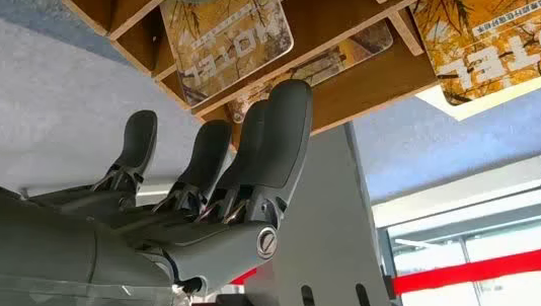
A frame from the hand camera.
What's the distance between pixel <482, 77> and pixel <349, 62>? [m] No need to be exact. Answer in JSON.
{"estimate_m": 0.05}
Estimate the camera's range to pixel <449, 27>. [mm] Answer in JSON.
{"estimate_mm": 158}
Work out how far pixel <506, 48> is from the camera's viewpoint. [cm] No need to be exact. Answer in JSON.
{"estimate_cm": 15}
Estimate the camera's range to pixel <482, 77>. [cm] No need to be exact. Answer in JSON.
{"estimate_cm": 15}
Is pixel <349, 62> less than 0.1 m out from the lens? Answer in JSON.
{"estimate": false}
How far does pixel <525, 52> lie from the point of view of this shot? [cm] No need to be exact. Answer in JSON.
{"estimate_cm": 15}
